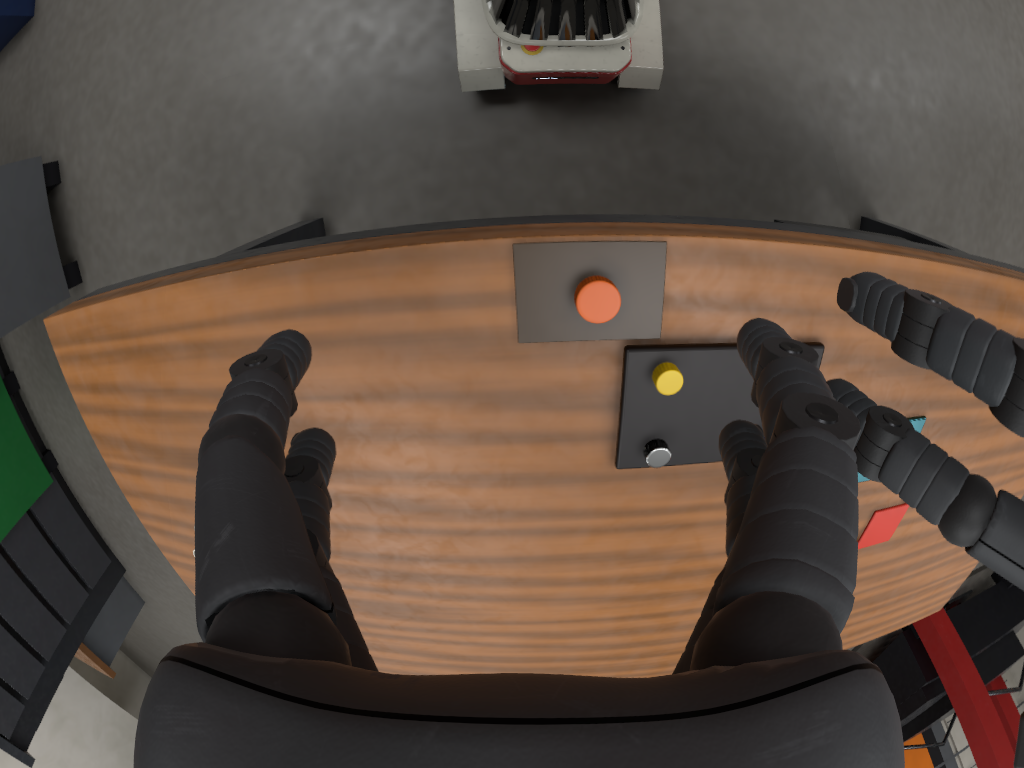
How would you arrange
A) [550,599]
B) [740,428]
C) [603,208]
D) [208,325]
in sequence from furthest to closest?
[603,208]
[550,599]
[208,325]
[740,428]

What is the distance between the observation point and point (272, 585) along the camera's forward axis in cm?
4.5

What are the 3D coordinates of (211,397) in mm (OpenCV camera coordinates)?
(-349, 16, 437)

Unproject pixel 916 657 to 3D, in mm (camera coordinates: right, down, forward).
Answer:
(3100, 2096, 1935)

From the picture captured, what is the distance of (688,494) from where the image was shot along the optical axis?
486 mm

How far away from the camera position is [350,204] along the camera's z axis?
1.125 meters

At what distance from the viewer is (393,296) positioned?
0.379 meters

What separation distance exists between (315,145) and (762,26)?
1305mm

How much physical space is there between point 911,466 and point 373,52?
1.311m

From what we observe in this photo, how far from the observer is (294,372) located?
0.375 feet

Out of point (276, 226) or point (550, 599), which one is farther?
point (276, 226)

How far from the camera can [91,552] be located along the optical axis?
6.274 ft

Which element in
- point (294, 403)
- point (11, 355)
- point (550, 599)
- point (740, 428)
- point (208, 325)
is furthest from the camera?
point (11, 355)

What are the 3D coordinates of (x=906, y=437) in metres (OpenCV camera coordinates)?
(0.106, 0.014, 0.086)

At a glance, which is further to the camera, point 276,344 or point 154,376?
point 154,376

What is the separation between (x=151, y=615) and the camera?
259.7 centimetres

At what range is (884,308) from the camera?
0.087 meters

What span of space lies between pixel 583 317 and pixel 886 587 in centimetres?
91.8

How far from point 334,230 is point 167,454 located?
86.3cm

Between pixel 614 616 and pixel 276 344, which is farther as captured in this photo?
pixel 614 616

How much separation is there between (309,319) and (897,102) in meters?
1.736

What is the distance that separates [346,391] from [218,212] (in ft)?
3.801

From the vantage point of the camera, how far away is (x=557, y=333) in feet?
1.278
